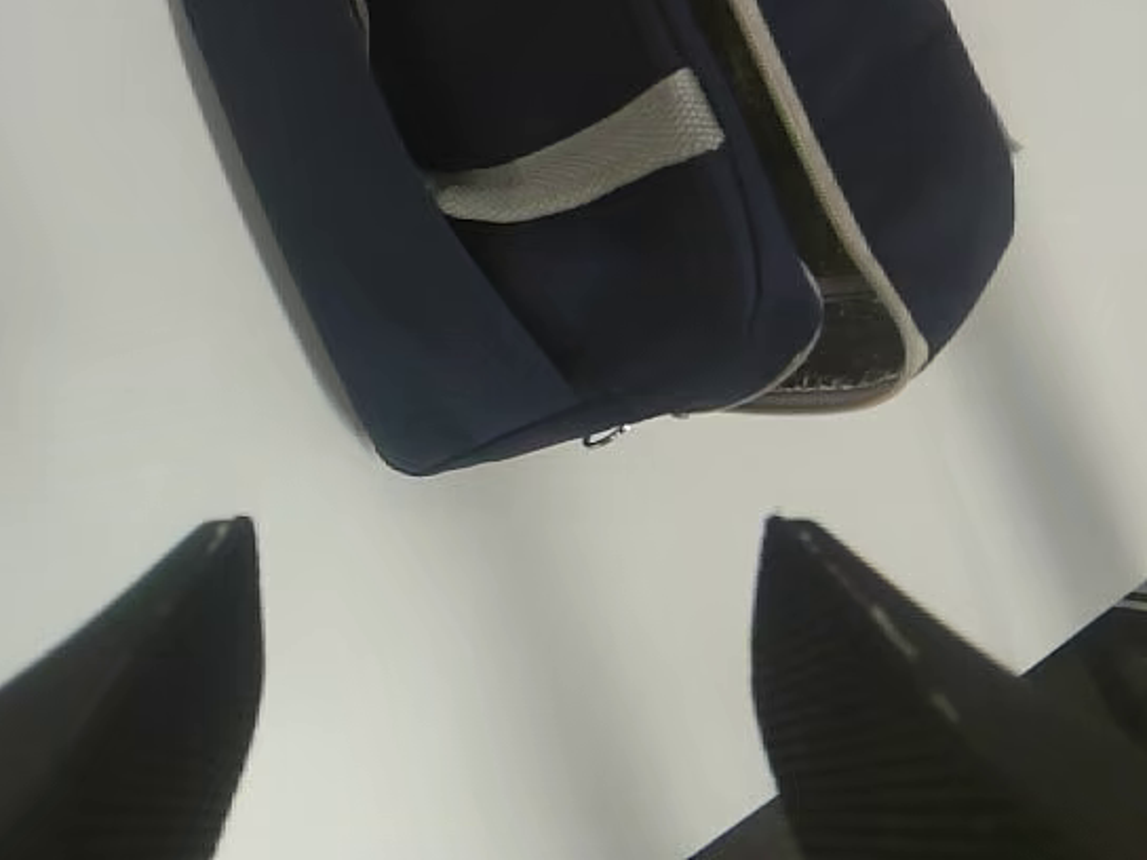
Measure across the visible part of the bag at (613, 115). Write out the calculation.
Actual size ≈ 24.4 cm
Opposite edges: (252, 172), (969, 61)
Size in pixels = √((969 − 252)² + (172 − 61)²) = 726 px
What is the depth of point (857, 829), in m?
0.09
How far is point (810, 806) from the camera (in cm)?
10.2
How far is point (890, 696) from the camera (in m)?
0.08
